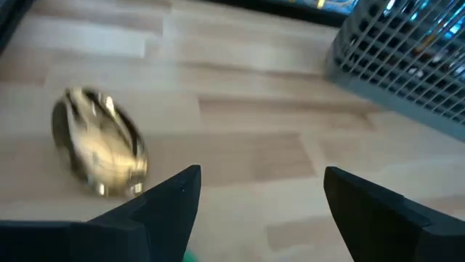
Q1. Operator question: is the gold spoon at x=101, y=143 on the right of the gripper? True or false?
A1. False.

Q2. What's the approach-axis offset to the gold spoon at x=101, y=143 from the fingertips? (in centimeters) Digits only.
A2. 1.8

